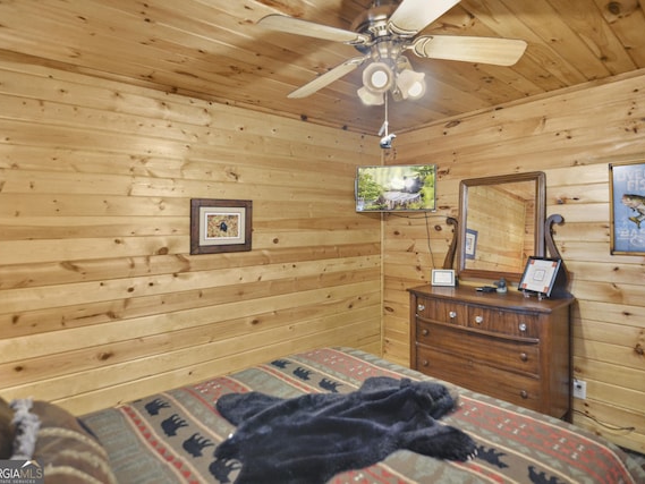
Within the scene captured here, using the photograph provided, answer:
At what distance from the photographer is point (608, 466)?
1130mm

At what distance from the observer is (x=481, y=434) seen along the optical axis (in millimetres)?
1273

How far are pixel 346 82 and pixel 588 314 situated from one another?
2.22m

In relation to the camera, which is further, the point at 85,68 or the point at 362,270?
the point at 362,270

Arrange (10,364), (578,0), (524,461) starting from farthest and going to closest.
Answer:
(10,364)
(578,0)
(524,461)

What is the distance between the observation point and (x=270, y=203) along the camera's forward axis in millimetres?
2923

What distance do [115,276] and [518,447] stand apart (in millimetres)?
2201

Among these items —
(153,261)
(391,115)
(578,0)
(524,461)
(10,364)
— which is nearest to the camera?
(524,461)

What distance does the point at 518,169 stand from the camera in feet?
9.00

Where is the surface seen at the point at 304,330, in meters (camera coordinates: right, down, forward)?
(-0.15, 0.75, 3.14)

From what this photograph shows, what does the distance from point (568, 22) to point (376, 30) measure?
987 mm

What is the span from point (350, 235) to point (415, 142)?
3.47 ft

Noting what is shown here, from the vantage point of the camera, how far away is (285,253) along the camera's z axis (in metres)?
3.02

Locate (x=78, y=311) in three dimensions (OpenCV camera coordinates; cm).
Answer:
(-137, 39, 212)

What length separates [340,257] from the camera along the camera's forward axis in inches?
133

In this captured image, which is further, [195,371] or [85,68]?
[195,371]

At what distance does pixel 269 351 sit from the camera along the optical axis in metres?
2.94

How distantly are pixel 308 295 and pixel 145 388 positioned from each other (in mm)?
1367

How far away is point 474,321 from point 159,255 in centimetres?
212

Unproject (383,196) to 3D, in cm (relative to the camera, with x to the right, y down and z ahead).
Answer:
(56, -41, 334)

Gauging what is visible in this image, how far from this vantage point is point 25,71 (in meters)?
1.96

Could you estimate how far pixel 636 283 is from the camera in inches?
86.8

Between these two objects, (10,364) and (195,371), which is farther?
(195,371)
